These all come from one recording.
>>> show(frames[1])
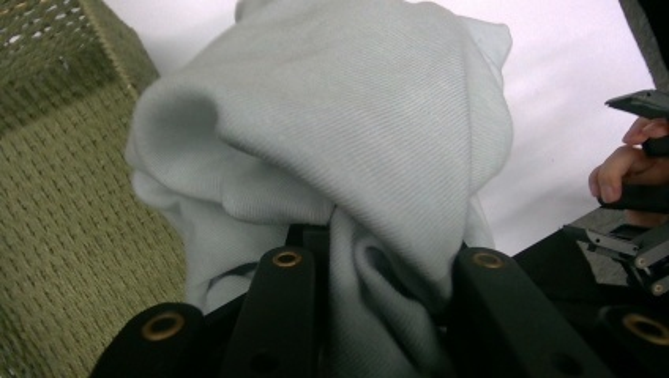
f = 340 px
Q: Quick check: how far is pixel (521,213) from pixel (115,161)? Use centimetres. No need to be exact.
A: The actual distance between pixel (521,213) and pixel (115,161) is close to 48 centimeters.
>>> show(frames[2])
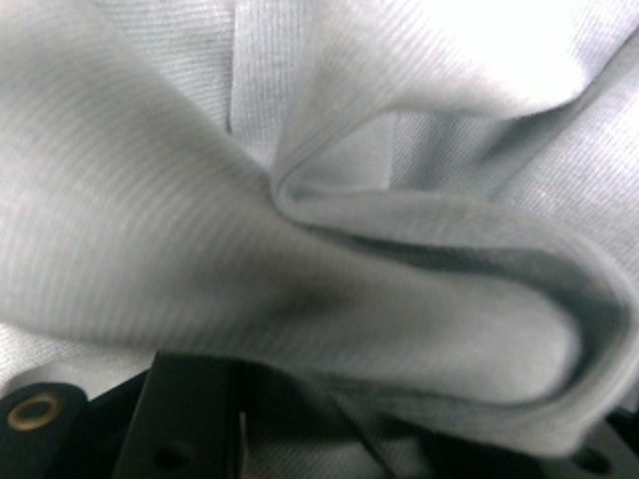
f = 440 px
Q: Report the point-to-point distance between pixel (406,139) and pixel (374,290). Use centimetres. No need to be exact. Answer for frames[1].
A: The Euclidean distance from pixel (406,139) to pixel (374,290) measures 3 centimeters.
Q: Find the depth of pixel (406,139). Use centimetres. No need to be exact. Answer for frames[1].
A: The distance between the lens and pixel (406,139) is 7 centimeters.
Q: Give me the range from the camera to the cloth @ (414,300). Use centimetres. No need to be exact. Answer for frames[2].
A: From the lens, the cloth @ (414,300) is about 7 centimeters away.
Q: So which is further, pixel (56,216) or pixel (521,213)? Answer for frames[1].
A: Depth comparison of pixel (56,216) and pixel (521,213): the farther is pixel (521,213).
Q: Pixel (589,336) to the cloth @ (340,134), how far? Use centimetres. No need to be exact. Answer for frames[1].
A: The distance of pixel (589,336) from the cloth @ (340,134) is about 6 centimeters.
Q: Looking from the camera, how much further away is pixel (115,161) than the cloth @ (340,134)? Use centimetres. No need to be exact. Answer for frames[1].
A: Pixel (115,161) is farther from the camera than the cloth @ (340,134) by 29 centimeters.
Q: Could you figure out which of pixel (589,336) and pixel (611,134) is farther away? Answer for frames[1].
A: In terms of distance to the camera, between pixel (589,336) and pixel (611,134) the larger belongs to pixel (611,134).
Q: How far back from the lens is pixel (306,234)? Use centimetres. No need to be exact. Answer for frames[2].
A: From the look of it, pixel (306,234) is 7 centimeters from the camera.
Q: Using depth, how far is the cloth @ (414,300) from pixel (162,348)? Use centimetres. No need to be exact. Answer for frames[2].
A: The estimated distance from pixel (162,348) to the cloth @ (414,300) is 4 centimeters.
